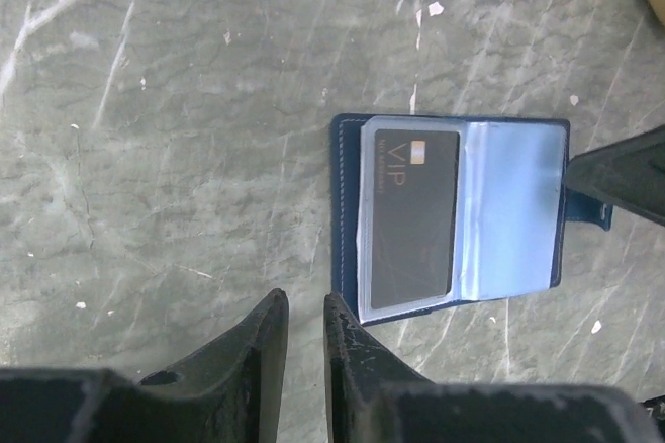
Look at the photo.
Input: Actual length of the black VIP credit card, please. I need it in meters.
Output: 0.085 m.
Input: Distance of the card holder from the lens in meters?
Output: 0.231 m.
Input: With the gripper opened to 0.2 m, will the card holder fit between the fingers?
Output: Yes.
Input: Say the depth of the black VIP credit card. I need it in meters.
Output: 0.210 m.
